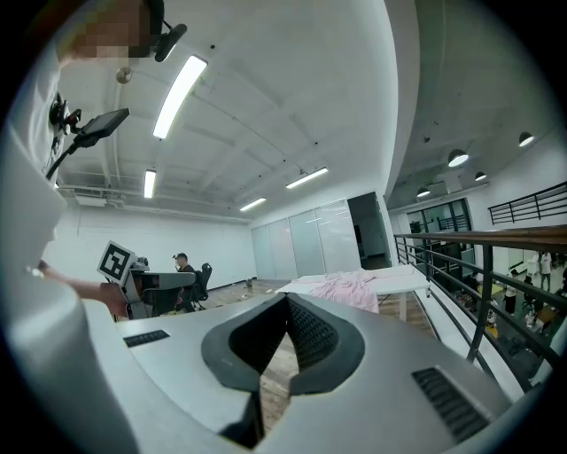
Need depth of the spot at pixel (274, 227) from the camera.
547 centimetres, roughly.

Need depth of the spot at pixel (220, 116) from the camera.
207 centimetres, roughly.

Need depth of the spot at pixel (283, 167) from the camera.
396 centimetres, roughly.

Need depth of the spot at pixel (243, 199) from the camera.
569 centimetres, roughly.

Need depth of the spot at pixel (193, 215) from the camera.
404 centimetres, roughly.

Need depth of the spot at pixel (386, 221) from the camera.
322 centimetres, roughly.

